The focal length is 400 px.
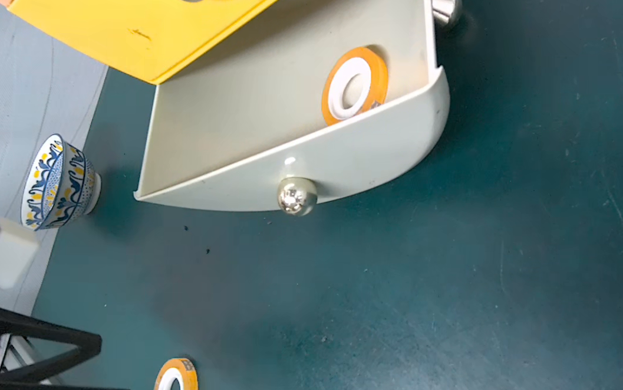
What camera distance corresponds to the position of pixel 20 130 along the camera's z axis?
2.250 ft

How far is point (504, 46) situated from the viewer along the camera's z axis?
23.4 centimetres

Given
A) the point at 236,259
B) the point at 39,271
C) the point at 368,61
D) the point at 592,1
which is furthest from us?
the point at 39,271

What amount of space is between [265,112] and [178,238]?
6.51 inches

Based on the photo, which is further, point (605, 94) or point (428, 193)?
point (428, 193)

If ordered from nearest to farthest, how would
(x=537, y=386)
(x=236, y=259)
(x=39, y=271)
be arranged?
(x=537, y=386), (x=236, y=259), (x=39, y=271)

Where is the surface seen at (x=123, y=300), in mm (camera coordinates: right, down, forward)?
(-197, 107, 464)

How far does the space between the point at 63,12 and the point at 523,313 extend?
0.956 feet

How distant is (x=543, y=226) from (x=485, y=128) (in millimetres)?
67

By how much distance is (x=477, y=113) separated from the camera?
0.768ft

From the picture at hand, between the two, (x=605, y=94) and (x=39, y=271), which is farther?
(x=39, y=271)

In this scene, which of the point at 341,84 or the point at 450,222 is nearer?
the point at 450,222

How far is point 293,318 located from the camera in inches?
11.48

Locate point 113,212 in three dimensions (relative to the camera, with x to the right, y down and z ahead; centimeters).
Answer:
(-23.9, 2.1, 54.1)

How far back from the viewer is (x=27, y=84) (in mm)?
682

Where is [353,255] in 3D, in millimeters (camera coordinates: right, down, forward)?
(31, 39, 270)

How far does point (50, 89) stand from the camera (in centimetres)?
69.8

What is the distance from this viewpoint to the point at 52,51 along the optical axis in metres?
0.693

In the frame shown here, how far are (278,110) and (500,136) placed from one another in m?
0.178

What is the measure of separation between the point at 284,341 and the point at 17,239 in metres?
0.164

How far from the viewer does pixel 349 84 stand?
0.284 meters

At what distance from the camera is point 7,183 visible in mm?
682

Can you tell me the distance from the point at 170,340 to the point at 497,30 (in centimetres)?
36.1
